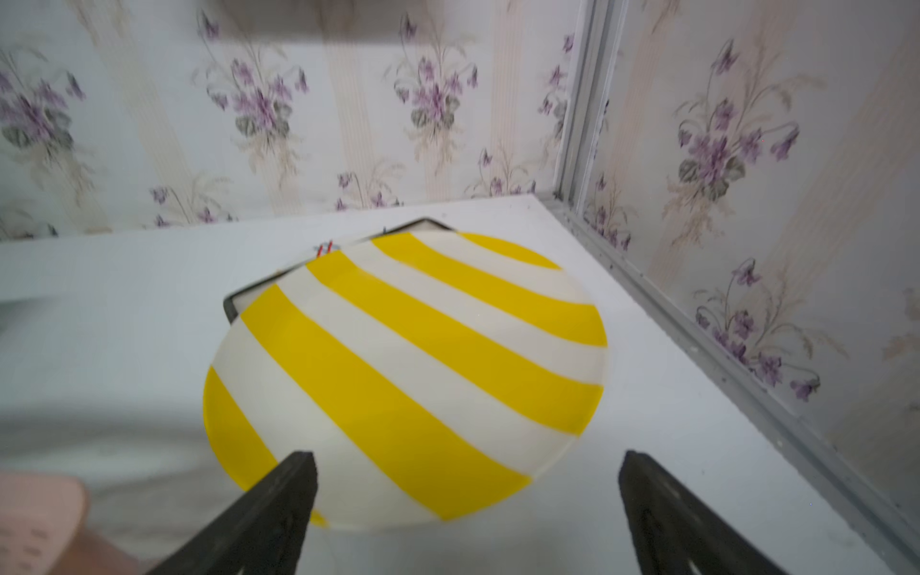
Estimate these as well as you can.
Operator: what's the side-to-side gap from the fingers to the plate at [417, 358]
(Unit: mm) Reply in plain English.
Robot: Maybe 35 millimeters to the left.
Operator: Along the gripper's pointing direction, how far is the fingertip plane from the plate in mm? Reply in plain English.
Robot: Around 123 millimeters to go.
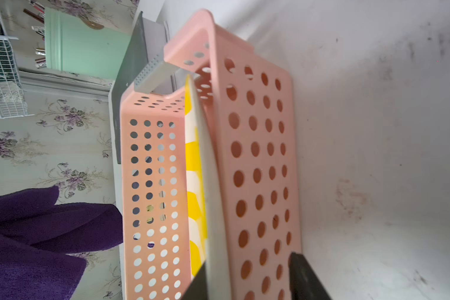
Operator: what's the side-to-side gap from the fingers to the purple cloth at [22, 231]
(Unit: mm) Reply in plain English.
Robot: Maybe 292 millimeters to the left.
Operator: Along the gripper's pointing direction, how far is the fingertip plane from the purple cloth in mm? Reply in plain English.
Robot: Around 118 millimeters to go.
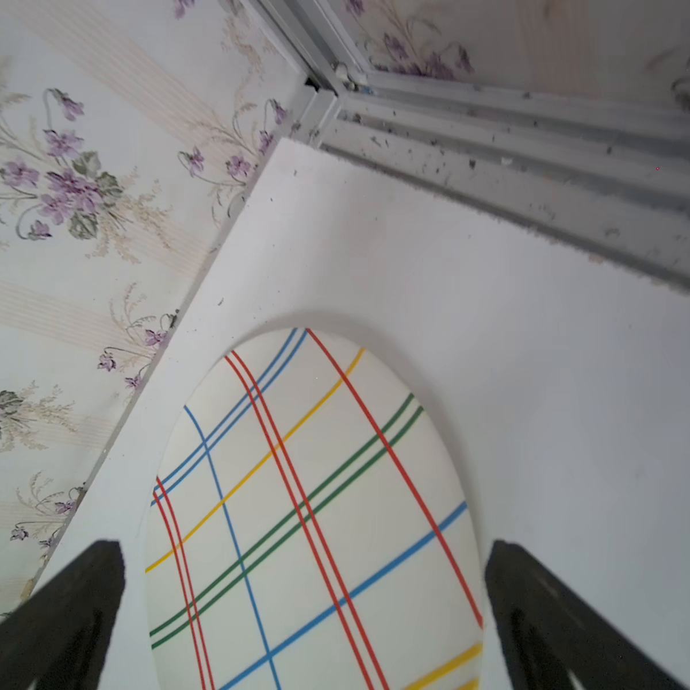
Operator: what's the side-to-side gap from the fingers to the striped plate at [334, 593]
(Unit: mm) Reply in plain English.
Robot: Maybe 19 millimeters to the right.
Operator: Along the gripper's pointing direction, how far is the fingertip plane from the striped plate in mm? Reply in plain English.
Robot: Around 68 millimeters to go.
